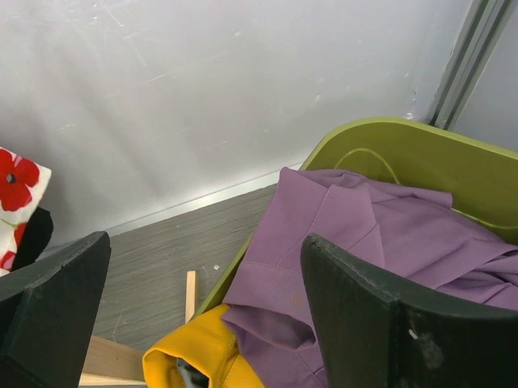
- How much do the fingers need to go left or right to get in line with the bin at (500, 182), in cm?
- Right by 29.0 centimetres
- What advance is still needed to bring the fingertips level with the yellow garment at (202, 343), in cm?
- 0.6 centimetres
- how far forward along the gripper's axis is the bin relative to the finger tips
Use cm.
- 14.8 centimetres
